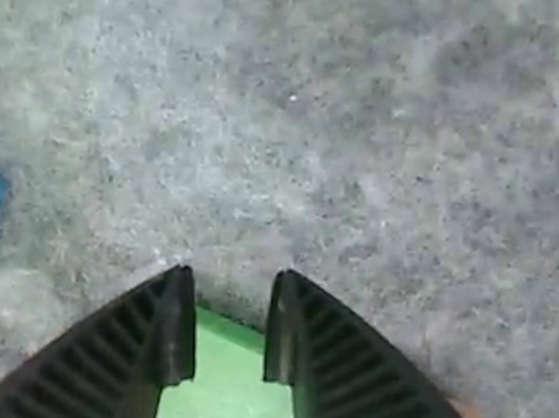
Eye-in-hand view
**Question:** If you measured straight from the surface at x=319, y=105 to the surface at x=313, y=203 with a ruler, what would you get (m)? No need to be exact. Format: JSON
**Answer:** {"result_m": 0.02}

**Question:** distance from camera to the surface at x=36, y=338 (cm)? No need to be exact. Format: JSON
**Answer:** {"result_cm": 18}

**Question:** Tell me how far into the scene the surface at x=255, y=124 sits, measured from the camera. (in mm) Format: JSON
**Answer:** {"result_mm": 159}

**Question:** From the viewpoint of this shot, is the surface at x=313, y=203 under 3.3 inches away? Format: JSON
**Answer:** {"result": false}

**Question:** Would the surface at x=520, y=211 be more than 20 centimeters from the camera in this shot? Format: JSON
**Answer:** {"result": false}

